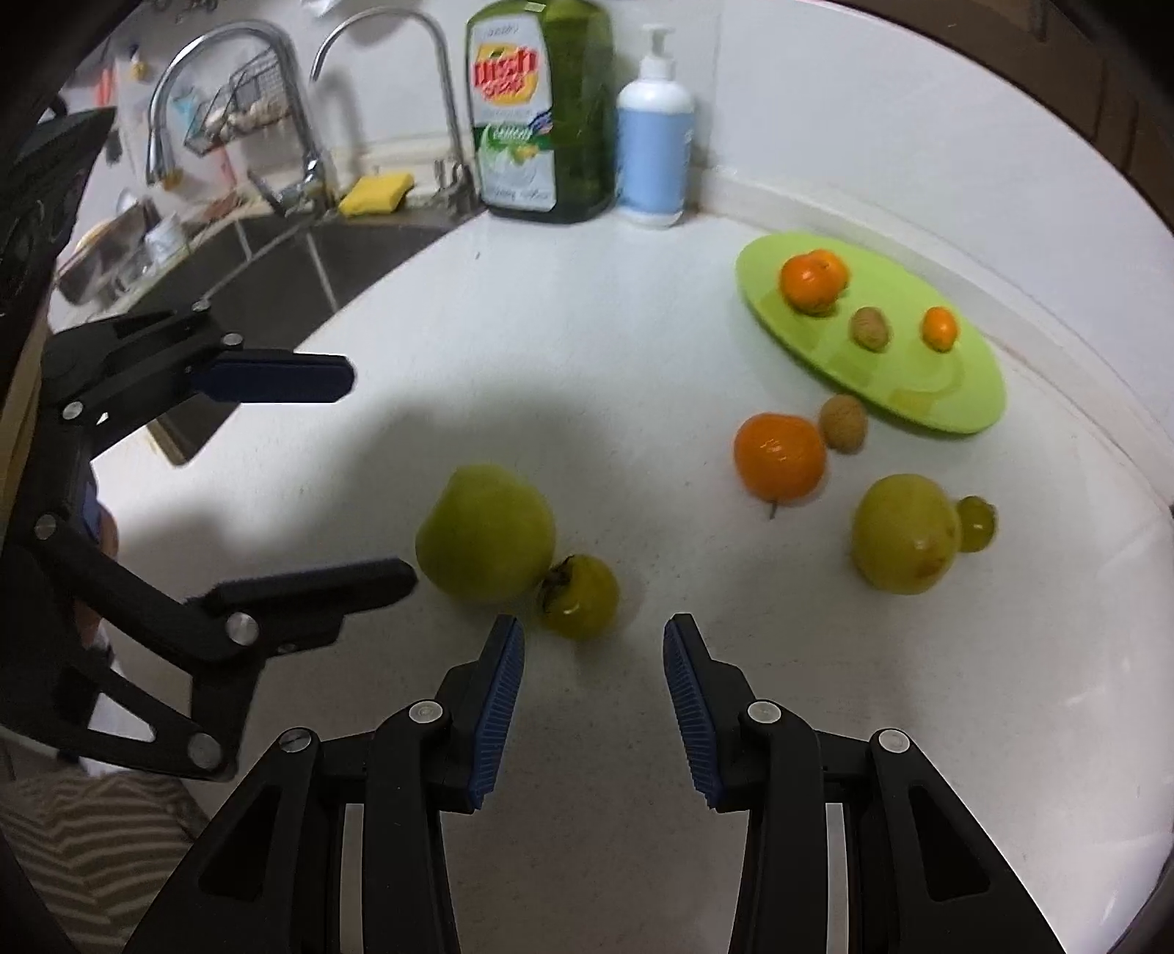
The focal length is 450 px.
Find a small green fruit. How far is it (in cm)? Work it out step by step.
Position in the image: (486, 538)
Edge pixels: (454, 597), (524, 481)
Apparent size = √((524 − 454)² + (597 − 481)²) = 135 px
Physical size ≈ 4.5 cm
Distance = focal length × physical size / apparent size = 450 × 4.5 / 135 = 15.0 cm
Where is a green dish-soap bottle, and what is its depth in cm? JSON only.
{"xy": [519, 137], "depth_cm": 26.5}
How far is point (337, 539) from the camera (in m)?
0.18
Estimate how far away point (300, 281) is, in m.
0.39
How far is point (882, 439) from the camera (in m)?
0.21
